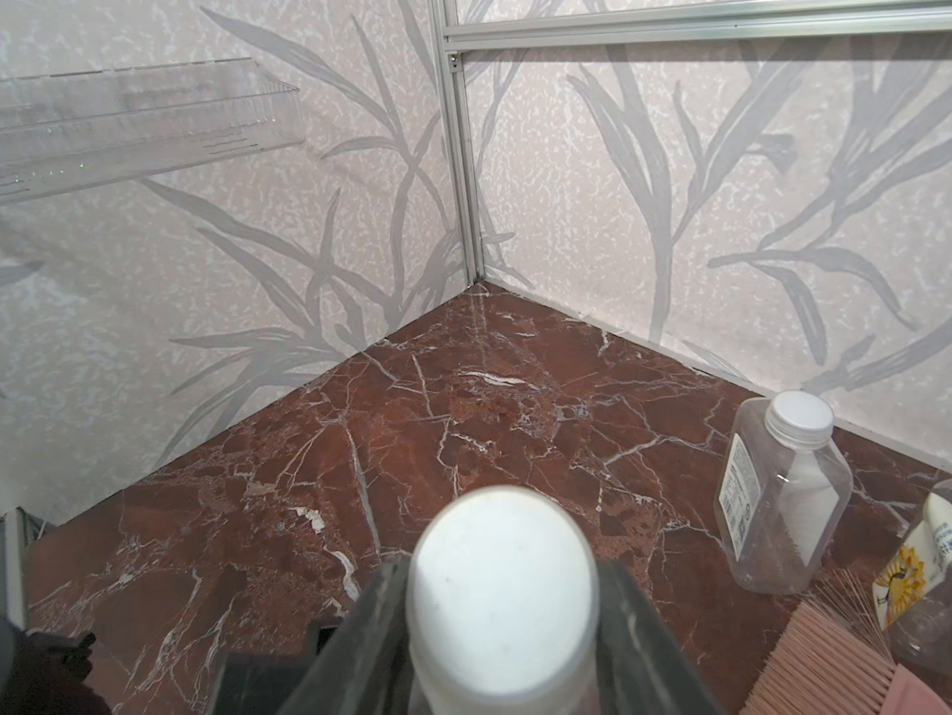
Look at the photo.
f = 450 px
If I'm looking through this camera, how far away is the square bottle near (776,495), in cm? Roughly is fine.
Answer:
roughly 32 centimetres
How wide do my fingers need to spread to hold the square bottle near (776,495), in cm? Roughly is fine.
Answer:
roughly 10 centimetres
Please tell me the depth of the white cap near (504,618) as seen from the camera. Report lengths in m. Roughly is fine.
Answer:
roughly 0.08 metres
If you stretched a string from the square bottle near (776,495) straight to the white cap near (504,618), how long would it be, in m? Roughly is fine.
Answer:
roughly 0.33 metres
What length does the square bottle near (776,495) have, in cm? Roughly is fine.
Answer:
roughly 17 centimetres
